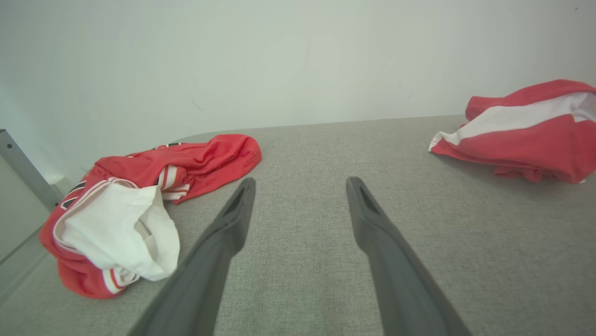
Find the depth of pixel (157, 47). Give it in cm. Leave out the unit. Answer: 55.2
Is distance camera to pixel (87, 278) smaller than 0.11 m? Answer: No
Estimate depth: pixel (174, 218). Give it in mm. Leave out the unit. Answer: 264
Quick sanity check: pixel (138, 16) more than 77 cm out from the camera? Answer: No
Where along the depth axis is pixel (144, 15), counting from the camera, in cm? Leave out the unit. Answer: 51.5
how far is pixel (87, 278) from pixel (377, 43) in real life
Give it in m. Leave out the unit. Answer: 0.671
